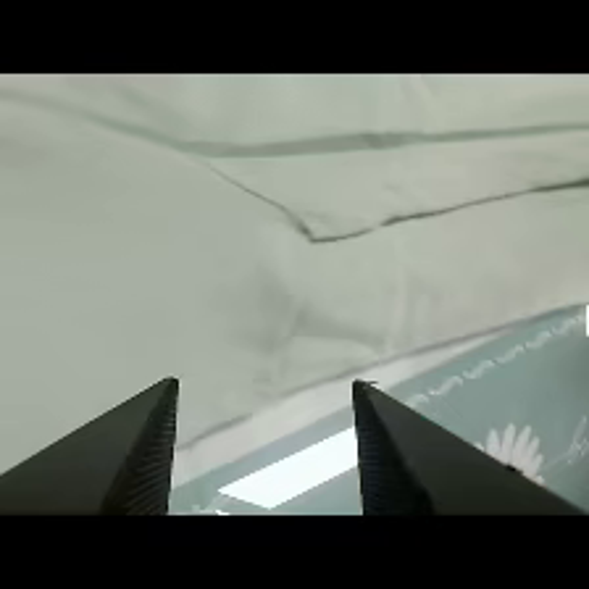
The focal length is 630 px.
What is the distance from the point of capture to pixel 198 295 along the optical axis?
1.028ft

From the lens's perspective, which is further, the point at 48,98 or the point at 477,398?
the point at 477,398

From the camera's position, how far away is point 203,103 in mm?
299

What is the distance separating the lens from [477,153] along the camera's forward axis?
0.413 m

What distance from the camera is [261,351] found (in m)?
0.340

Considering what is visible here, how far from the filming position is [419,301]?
15.94 inches

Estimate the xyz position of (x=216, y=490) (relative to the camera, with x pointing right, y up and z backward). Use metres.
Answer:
(-0.031, -0.099, -0.336)

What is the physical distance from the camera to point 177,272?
30.5 centimetres

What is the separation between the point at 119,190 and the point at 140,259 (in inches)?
1.28

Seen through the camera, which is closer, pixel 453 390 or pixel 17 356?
pixel 17 356

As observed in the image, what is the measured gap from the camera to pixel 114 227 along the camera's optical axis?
0.930 ft

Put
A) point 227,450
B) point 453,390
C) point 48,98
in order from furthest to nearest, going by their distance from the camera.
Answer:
1. point 453,390
2. point 227,450
3. point 48,98

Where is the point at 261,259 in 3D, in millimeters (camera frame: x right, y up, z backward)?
(-7, 24, -331)

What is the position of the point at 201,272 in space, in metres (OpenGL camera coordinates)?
(-0.036, 0.016, -0.312)

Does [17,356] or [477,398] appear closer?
[17,356]

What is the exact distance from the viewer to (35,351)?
0.891 ft

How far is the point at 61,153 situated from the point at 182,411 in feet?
0.445

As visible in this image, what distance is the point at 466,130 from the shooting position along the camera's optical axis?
1.323 ft

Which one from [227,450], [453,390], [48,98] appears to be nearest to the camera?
[48,98]

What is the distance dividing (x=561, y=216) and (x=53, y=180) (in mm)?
380

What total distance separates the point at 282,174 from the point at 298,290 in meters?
0.063

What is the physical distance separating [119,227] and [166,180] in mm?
32

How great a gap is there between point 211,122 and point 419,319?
0.620ft
